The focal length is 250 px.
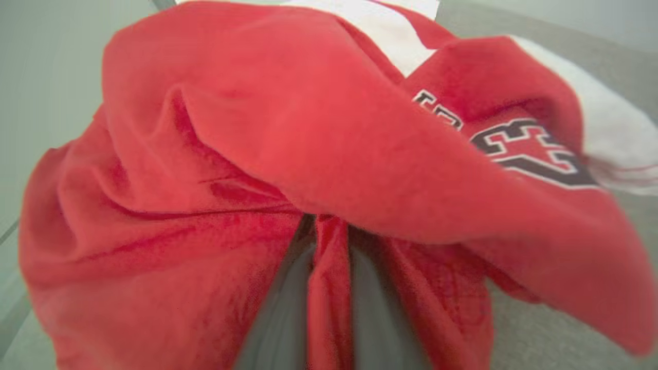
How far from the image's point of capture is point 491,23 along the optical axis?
19.3 cm

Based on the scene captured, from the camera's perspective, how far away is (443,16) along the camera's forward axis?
0.200 metres

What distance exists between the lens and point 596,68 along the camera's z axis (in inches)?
6.45

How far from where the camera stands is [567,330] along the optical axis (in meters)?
0.096

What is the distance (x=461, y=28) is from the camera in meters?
0.189

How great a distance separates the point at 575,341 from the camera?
9.4 centimetres

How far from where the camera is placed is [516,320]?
98 mm

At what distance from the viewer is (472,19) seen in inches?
7.71

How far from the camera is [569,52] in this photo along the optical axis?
173mm
